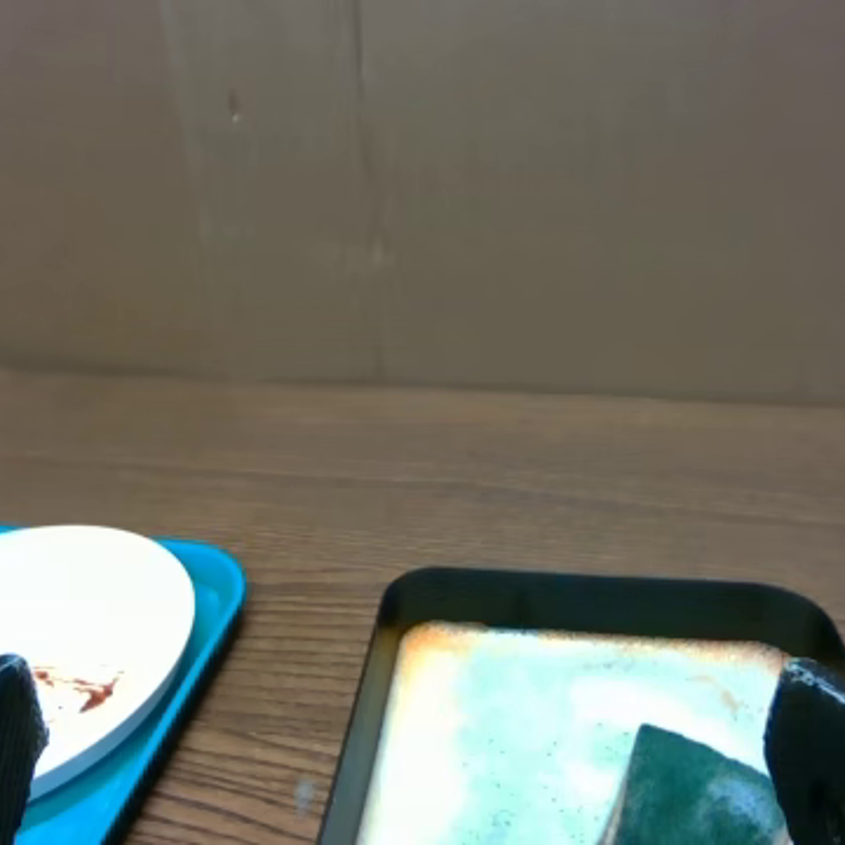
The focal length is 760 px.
Would cropping away the right half of the photo leave the part of the plate at (64, 595) in it?
yes

In the camera image, with column numbers increasing leftward, does the green sponge at (695, 799) have a larger or smaller column number than the gripper?
smaller

